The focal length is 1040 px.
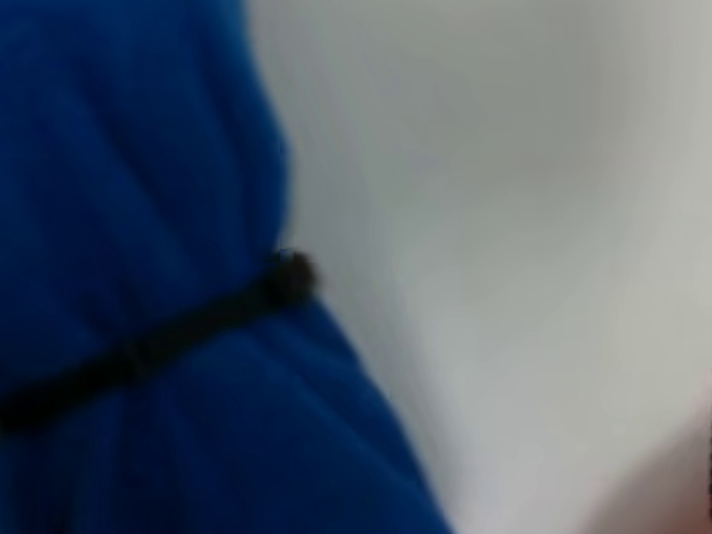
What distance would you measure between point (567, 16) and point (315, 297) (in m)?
0.08

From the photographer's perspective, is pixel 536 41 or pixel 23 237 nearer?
pixel 23 237

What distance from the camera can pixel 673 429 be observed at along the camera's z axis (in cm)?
21.9

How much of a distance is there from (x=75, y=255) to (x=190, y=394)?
0.097 ft

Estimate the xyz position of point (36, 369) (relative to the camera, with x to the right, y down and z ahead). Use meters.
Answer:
(-0.052, 0.017, 0.172)

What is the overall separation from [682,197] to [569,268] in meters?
0.03

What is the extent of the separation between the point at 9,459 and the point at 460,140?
0.10 meters

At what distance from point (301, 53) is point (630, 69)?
0.236 feet

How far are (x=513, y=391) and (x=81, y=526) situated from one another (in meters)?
0.09

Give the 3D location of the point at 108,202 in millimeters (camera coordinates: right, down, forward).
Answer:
(-41, -11, 172)

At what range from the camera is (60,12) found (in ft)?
0.56

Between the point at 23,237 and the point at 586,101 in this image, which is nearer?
the point at 23,237

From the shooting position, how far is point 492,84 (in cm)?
20.5

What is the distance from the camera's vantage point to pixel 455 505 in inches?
7.95

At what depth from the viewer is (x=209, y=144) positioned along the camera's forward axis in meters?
0.18

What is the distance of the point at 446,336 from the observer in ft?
0.66

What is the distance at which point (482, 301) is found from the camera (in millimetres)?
204

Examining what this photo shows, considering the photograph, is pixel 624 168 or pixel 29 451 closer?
pixel 29 451

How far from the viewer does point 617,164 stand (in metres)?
0.21

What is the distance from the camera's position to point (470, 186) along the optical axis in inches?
8.00

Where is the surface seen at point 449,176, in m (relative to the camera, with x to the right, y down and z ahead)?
(0.018, -0.018, 0.202)
